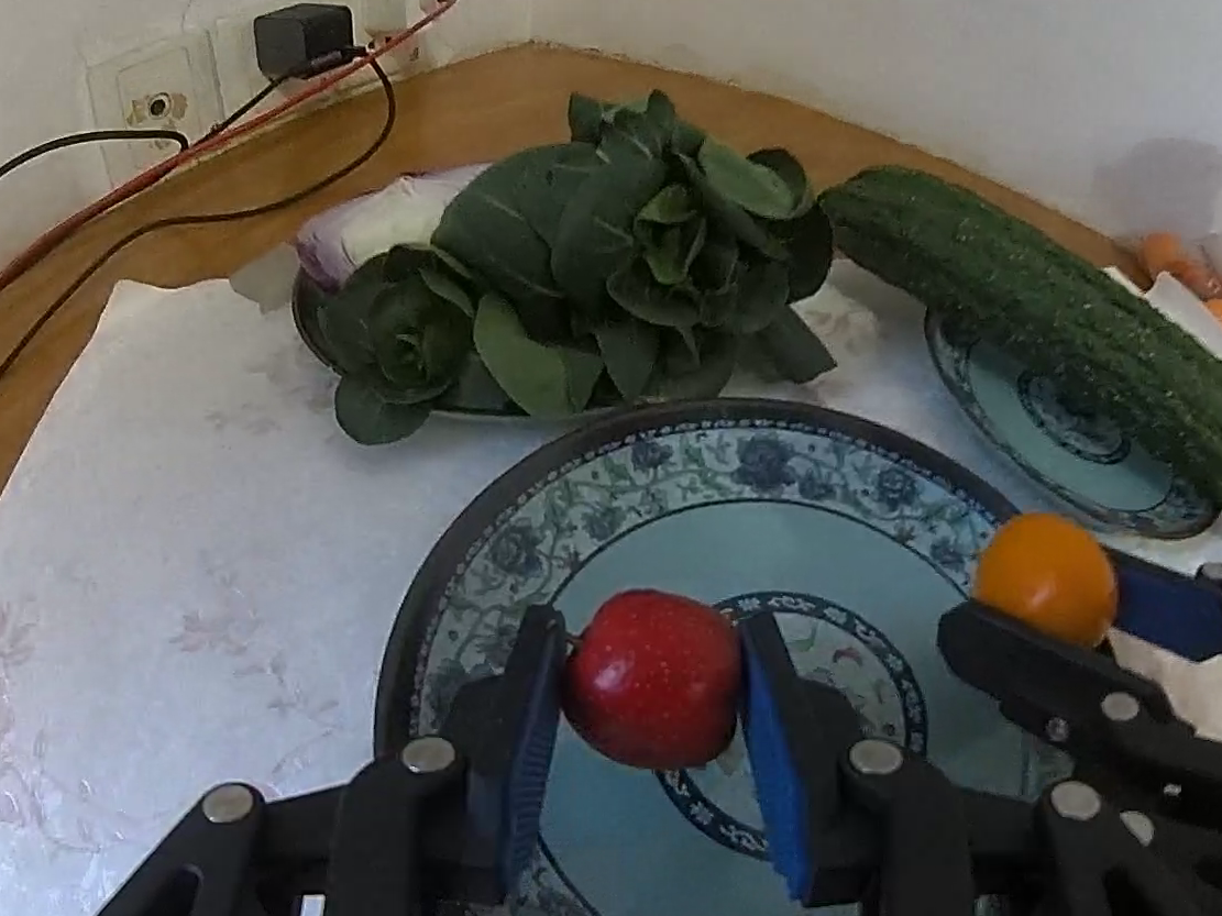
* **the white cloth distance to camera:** 15.3 cm
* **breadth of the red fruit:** 2.8 cm
